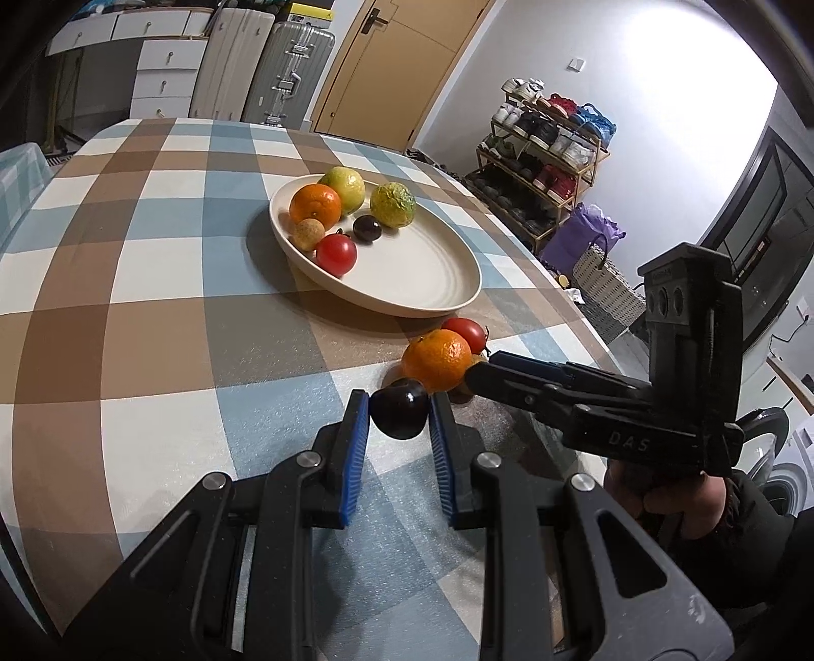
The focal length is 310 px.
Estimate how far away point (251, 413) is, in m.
0.14
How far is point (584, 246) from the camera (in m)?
1.29
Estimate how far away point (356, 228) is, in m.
0.27
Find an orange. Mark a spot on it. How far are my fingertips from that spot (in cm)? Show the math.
Where the fingertips would meet: pixel (397, 399), depth ≈ 13.1 cm
Orange: pixel (439, 359), depth ≈ 17.0 cm
Forward = object depth − fingertip depth = 17.0 − 13.1 = 3.9 cm
Right of the fingertips ≈ 2.3 cm
Down from the fingertips ≈ -1.2 cm
Total distance = √(forward² + right² + down²) = √(3.9² + 2.3² + (-1.2)²) = 4.7 cm
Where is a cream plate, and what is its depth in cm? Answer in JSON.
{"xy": [419, 269], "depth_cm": 29.0}
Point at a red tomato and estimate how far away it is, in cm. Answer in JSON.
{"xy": [335, 251], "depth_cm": 21.3}
